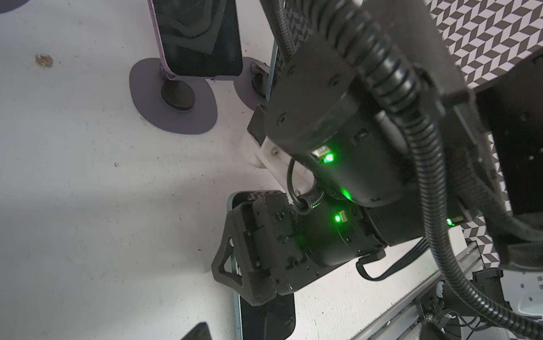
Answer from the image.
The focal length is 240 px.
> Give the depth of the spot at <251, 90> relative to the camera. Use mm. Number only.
353
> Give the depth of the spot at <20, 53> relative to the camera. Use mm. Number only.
239
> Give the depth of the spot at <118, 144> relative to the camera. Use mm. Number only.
247
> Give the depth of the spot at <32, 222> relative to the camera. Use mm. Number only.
200
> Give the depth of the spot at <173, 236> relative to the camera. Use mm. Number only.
239
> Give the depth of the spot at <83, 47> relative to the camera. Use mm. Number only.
264
